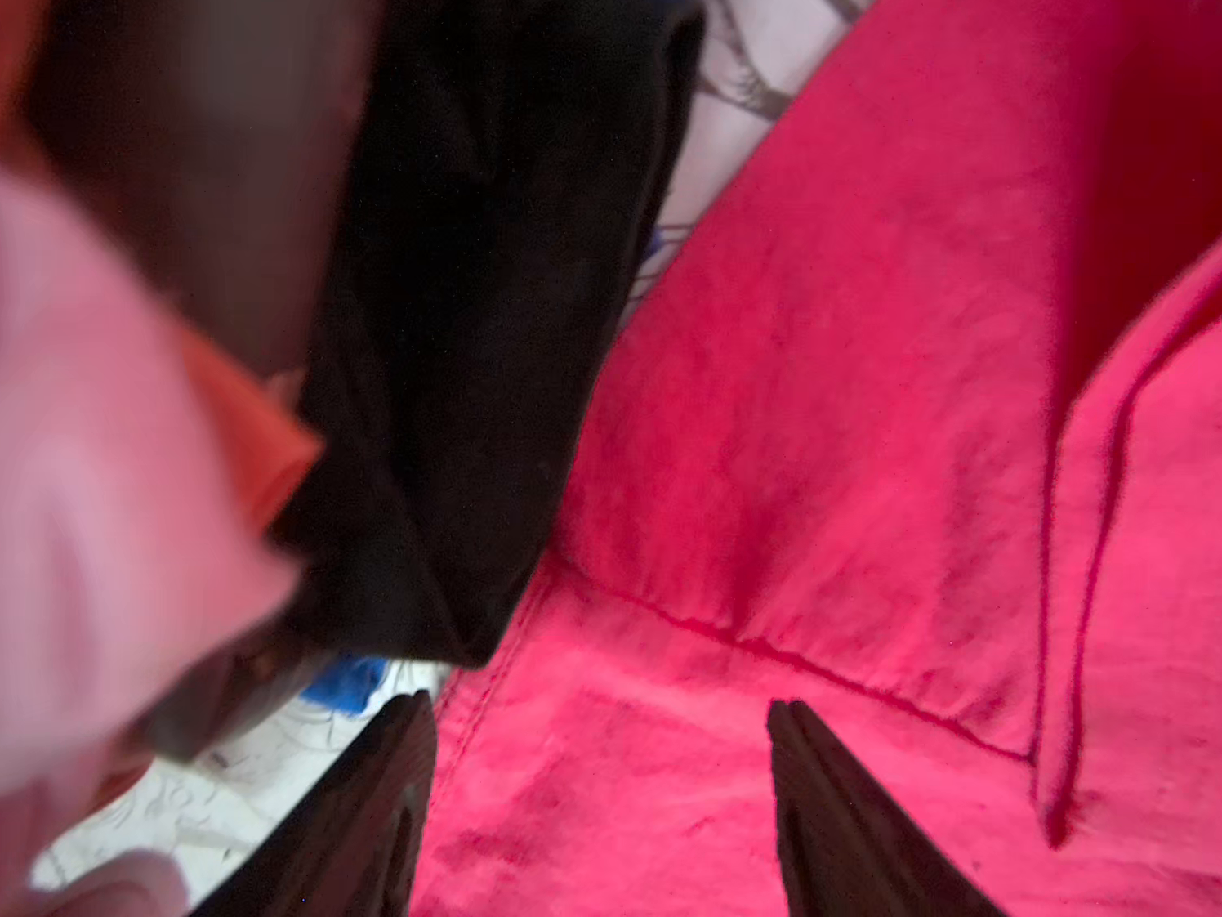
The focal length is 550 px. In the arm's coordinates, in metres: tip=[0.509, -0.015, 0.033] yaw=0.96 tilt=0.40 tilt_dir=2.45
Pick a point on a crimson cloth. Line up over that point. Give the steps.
Crimson cloth: pixel (978, 489)
Where the gripper would land: (602, 672)
Gap right in the image ≈ 0.072 m
Gap up in the image ≈ 0.036 m
Image right, in the arm's axes = (cos(yaw), sin(yaw)) = (cos(0.96), sin(0.96)) = (0.574, 0.819)
Image up, in the arm's axes = (-sin(yaw), cos(yaw)) = (-0.819, 0.574)
Move = gap right × image right + gap up × image up = 0.072 × (0.574, 0.819) + 0.036 × (-0.819, 0.574) = (0.012, 0.080) m
Goal = tip + move = (0.509, -0.015) + (0.012, 0.080) = (0.521, 0.065) m
Distance to move = √(0.012² + 0.080²) = 0.081 m
Already lined up (within 0.02 m)? 0.081 ≥ 0.02, so no
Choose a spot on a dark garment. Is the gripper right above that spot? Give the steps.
Dark garment: pixel (537, 67)
Where the gripper would land: (602, 672)
Gap right in the image ≈ -0.010 m
Gap up in the image ≈ 0.096 m
Image right, in the arm's axes = (cos(yaw), sin(yaw)) = (cos(0.96), sin(0.96)) = (0.574, 0.819)
Image up, in the arm's axes = (-sin(yaw), cos(yaw)) = (-0.819, 0.574)
Move = gap right × image right + gap up × image up = -0.010 × (0.574, 0.819) + 0.096 × (-0.819, 0.574) = (-0.084, 0.047) m
Goal = tip + move = (0.509, -0.015) + (-0.084, 0.047) = (0.425, 0.032) m
Distance to move = √((-0.084)² + 0.047²) = 0.096 m
Lined up (within 0.02 m)? 0.096 ≥ 0.02, so no
